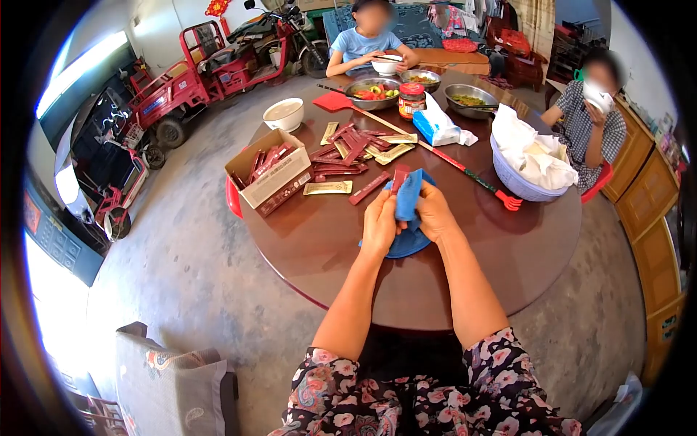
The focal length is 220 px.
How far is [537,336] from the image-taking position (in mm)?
649

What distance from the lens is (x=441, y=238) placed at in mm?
345

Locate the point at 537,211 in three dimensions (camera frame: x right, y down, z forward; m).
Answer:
(0.480, -0.024, 0.448)

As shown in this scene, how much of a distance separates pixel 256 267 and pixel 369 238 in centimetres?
97.2

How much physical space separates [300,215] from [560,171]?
646 mm

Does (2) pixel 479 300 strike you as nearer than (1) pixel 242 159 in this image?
Yes

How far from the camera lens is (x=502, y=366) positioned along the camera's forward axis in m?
0.206

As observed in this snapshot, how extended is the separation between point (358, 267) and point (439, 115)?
1.431 ft

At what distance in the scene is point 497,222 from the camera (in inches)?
19.93

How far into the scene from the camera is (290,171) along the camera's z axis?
46.3 centimetres

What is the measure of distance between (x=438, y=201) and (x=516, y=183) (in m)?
0.219

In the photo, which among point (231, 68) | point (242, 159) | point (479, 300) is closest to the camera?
point (479, 300)

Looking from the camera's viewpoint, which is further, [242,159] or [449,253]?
[242,159]

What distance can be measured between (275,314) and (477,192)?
983 mm

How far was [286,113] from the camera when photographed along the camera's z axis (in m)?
0.604

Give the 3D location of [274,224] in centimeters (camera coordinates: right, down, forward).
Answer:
(-20.6, 0.9, 52.3)

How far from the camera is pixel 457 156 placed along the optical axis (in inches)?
22.05

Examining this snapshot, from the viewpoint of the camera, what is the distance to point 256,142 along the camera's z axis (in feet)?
1.605

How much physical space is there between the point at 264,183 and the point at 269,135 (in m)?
0.160

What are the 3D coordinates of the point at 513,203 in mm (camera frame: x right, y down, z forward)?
(352, -39, 410)

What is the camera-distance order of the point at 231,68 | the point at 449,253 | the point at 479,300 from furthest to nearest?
the point at 231,68 → the point at 449,253 → the point at 479,300

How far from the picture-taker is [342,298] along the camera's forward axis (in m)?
0.327

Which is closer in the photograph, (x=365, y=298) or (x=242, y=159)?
(x=365, y=298)
